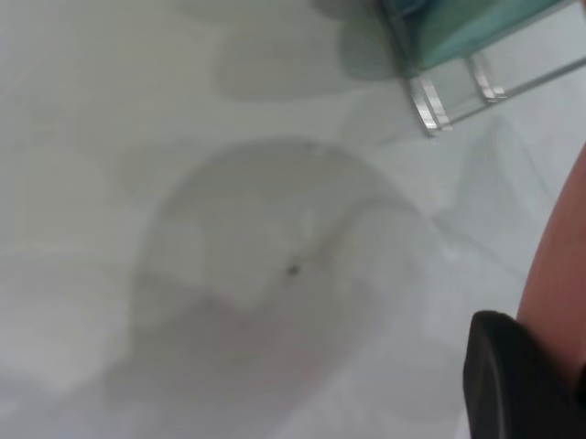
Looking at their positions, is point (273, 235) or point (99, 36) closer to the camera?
point (99, 36)

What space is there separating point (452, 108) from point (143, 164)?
0.246 meters

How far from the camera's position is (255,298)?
0.790ft

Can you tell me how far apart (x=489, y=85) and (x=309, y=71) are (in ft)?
0.634

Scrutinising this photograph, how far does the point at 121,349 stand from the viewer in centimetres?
19.7

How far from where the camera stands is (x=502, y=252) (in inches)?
15.55

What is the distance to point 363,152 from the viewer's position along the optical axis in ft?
1.027

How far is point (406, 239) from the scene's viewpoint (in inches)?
12.78

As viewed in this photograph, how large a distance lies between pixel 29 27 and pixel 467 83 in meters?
0.305

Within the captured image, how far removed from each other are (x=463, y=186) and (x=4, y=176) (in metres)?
0.285

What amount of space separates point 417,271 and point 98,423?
19.7 cm

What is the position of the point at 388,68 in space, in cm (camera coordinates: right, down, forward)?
(5.5, -9.8, 34.8)

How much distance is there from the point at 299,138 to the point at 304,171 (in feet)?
0.056

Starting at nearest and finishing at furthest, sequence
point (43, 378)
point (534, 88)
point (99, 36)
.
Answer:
1. point (43, 378)
2. point (99, 36)
3. point (534, 88)

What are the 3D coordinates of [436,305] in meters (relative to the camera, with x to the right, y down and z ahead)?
(0.081, 0.046, 0.331)

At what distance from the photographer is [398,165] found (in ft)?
1.096

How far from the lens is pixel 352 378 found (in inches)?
10.69

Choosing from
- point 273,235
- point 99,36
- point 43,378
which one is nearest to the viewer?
point 43,378

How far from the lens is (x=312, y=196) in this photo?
0.913ft

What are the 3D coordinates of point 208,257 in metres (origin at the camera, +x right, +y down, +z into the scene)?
(-0.037, 0.013, 0.229)

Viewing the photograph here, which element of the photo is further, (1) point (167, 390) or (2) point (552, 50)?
(2) point (552, 50)

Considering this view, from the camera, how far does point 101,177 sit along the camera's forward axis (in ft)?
0.671

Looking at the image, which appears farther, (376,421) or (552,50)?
(552,50)
